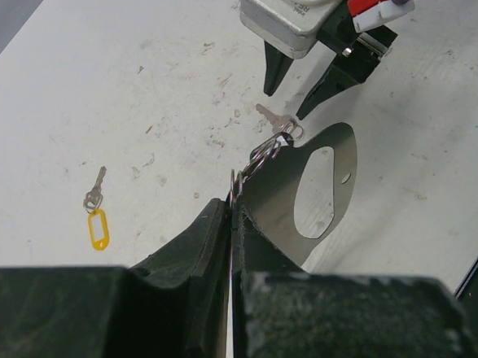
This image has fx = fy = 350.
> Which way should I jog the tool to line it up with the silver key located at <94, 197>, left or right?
left
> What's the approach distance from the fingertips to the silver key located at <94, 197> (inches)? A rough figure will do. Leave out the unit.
6
